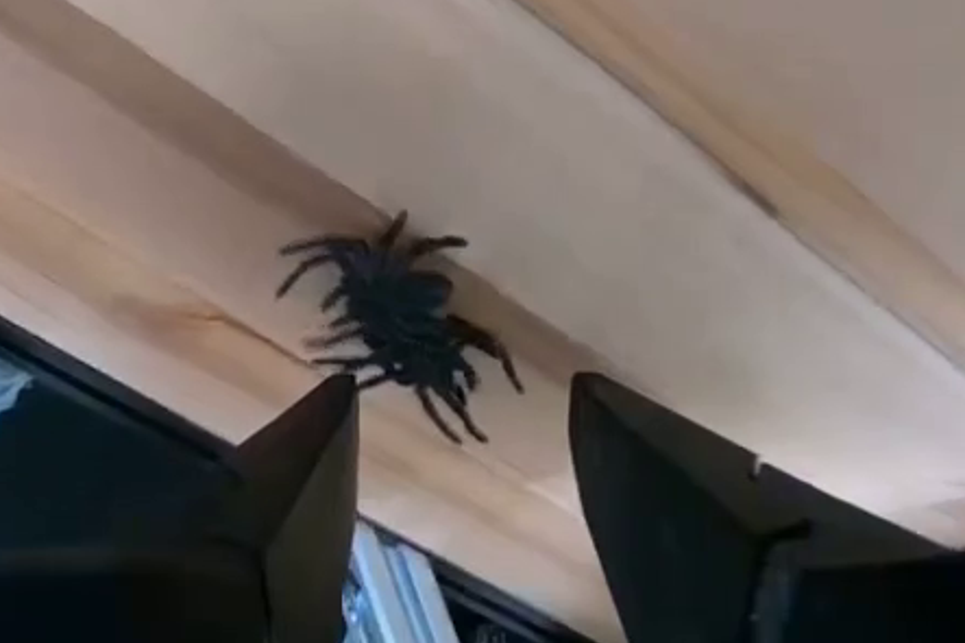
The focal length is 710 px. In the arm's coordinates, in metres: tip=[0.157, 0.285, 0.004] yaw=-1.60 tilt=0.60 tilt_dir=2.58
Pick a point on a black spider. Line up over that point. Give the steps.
Black spider: pixel (395, 314)
Where the gripper would land: (491, 357)
Gap right in the picture ≈ -0.016 m
Gap up in the picture ≈ 0.007 m
Picture right, in the arm's axes = (cos(yaw), sin(yaw)) = (cos(-1.60), sin(-1.60)) = (-0.029, -1.000)
Picture up, in the arm's axes = (-sin(yaw), cos(yaw)) = (1.000, -0.029)
Move = gap right × picture right + gap up × picture up = -0.016 × (-0.029, -1.000) + 0.007 × (1.000, -0.029) = (0.007, 0.016) m
New position = tip + move = (0.157, 0.285) + (0.007, 0.016) = (0.164, 0.301) m
Length of the move = √(0.007² + 0.016²) = 0.017 m
Lined up before the move (within 0.02 m)? 0.017 < 0.02, so yes
